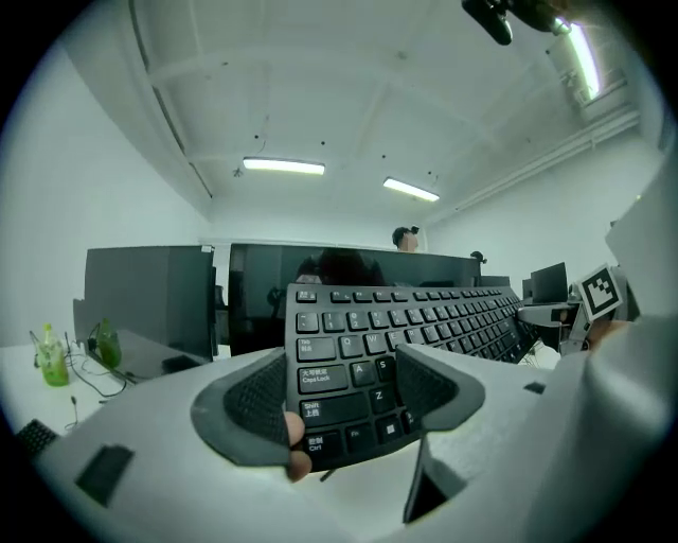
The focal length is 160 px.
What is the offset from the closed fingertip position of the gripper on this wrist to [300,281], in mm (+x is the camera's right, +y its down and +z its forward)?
(-75, -34, 156)

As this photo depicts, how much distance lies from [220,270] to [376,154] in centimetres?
384.5

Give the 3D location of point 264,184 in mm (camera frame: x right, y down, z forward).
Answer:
(-1576, -1796, 2930)

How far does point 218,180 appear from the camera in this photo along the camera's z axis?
2653 mm

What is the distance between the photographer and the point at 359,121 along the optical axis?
182.1 cm

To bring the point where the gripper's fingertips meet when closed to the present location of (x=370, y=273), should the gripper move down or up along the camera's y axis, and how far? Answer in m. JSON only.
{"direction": "up", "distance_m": 0.047}

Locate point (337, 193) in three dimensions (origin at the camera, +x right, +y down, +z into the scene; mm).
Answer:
(-53, -1653, 3264)

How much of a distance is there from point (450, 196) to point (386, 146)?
85.37 inches

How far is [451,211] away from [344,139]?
105.74 inches

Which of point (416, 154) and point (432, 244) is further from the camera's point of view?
point (432, 244)

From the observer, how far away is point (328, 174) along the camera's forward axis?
2.792 meters

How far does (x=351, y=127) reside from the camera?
76.03 inches

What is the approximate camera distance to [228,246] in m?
2.932

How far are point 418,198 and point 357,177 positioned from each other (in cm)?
161.5

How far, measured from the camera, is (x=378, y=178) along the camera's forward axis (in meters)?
2.884

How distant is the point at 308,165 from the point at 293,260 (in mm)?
2277

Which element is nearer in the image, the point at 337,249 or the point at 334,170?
the point at 337,249

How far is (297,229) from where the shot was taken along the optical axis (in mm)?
3271

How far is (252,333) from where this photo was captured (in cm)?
24.3

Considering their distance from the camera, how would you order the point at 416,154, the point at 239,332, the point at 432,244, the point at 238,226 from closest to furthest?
the point at 239,332 < the point at 416,154 < the point at 238,226 < the point at 432,244

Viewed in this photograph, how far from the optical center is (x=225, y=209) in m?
2.967

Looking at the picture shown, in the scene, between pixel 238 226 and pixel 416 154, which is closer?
pixel 416 154

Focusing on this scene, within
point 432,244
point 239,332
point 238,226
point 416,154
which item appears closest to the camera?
point 239,332

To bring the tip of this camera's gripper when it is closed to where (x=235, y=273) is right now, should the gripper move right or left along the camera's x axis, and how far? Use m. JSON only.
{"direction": "left", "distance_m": 0.183}

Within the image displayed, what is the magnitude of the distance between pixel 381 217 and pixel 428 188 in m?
1.282

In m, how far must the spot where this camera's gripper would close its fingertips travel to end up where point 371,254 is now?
0.215

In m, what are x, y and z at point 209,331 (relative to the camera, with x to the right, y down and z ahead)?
(-0.250, 0.118, 0.246)
